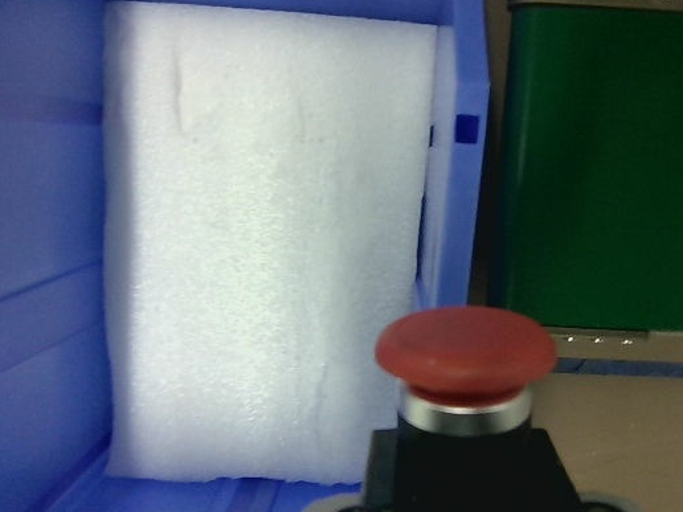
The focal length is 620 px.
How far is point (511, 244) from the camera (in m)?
0.31
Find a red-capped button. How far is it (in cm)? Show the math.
Location: (469, 356)
Edge pixels: (376, 355), (555, 355)
Span in pixels = 555 - 376 = 179 px
Real span ≈ 4.0 cm
Distance = focal length × real span / span in pixels = 620 × 4.0 / 179 = 13.9 cm
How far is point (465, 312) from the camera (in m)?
0.15
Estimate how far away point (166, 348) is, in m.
0.35
